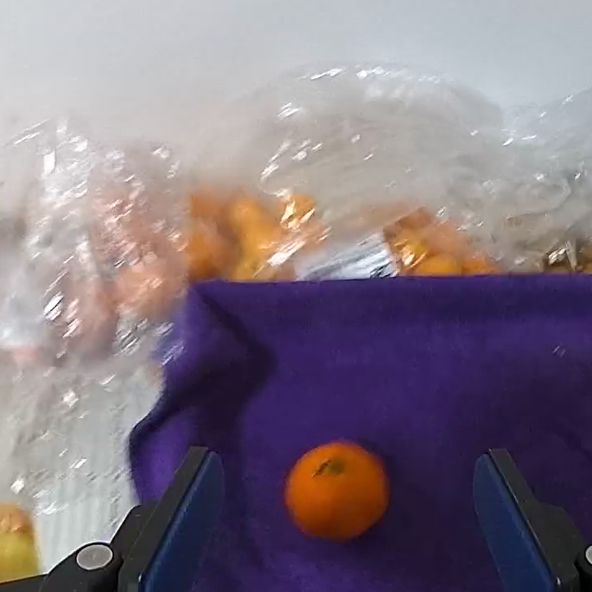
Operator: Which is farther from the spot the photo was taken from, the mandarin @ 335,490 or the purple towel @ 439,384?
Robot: purple towel
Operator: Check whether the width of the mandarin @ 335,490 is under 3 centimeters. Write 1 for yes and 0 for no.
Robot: 0
